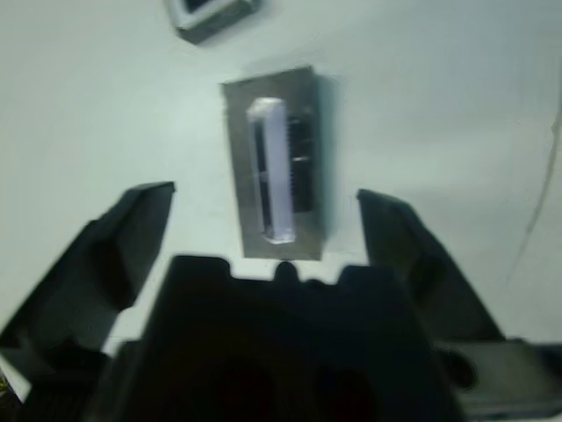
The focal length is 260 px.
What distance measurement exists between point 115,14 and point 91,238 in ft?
0.66

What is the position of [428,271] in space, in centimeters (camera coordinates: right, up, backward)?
(4.7, -1.7, -7.5)

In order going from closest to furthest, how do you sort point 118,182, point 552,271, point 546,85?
point 546,85
point 552,271
point 118,182

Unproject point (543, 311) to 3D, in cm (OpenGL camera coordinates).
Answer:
(17.2, -6.2, -15.4)

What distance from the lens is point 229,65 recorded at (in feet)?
0.56

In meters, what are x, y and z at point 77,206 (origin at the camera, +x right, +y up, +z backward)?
(-0.183, 0.006, -0.252)

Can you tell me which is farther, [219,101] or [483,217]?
[219,101]

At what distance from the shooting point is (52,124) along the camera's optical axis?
23.5 cm

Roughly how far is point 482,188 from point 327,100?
0.337ft

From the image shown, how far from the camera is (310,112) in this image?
143 mm

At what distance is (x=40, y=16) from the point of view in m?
0.21

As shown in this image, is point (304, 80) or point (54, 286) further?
point (304, 80)

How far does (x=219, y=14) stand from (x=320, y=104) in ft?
0.26

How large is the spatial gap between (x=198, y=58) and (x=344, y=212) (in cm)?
14.4

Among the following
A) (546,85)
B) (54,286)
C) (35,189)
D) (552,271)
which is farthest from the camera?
(35,189)

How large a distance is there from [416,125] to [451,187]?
0.04 meters

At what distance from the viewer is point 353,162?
16.4cm

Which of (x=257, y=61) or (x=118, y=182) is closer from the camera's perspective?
(x=257, y=61)

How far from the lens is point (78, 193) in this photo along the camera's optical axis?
0.25m

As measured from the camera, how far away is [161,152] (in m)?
0.21

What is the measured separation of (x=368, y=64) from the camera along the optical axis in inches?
5.81

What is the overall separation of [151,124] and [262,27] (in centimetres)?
10.7

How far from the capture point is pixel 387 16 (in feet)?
0.46
